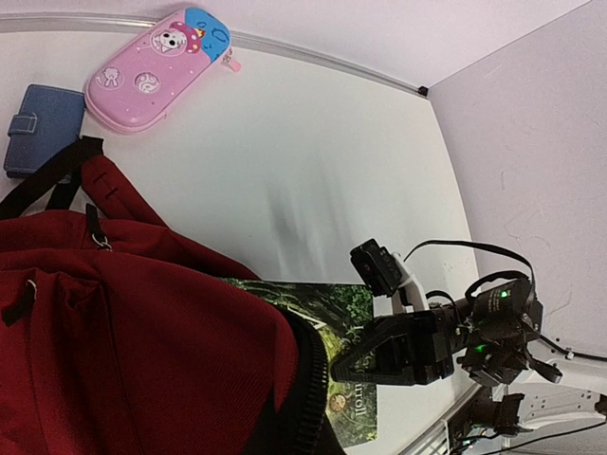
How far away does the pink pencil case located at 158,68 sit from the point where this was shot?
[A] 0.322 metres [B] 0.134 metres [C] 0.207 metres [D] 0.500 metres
A
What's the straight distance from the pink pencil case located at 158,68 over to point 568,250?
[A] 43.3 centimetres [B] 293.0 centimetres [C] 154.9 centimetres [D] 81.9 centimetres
D
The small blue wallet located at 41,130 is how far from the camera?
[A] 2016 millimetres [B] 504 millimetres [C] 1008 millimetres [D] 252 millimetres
D
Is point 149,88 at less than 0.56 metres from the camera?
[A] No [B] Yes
B
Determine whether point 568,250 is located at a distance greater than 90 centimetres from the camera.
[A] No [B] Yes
A
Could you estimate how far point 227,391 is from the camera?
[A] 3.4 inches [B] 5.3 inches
B
